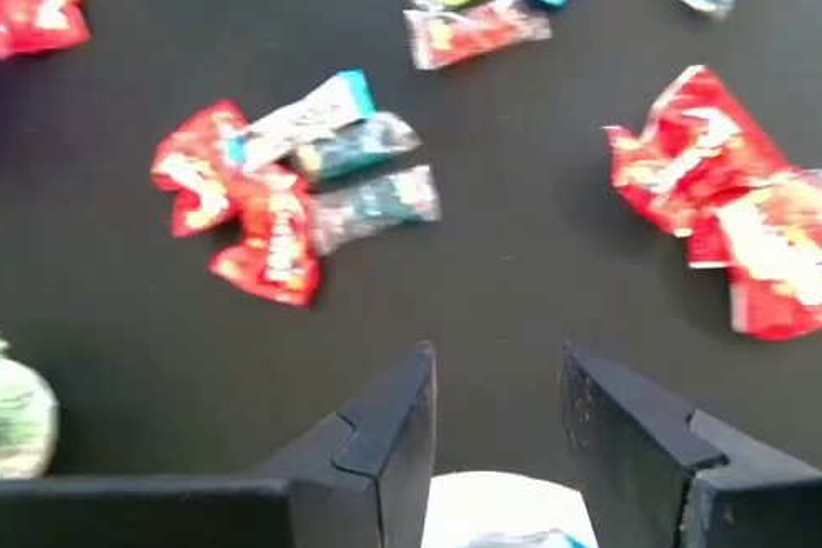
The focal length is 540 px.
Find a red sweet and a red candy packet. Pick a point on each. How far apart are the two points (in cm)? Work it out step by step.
Red sweet: pixel (814, 265), depth ≈ 23.6 cm
Red candy packet: pixel (703, 154), depth ≈ 25.2 cm
Offset in the image plane ≈ 6.7 cm
Depth offset = 25.2 − 23.6 = 1.6 cm
Straight-line distance = √(offset in the image plane² + depth offset²) = √(6.7² + 1.6²) = 6.9 cm
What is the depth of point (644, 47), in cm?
29.2
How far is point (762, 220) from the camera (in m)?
0.249
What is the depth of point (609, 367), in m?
0.090
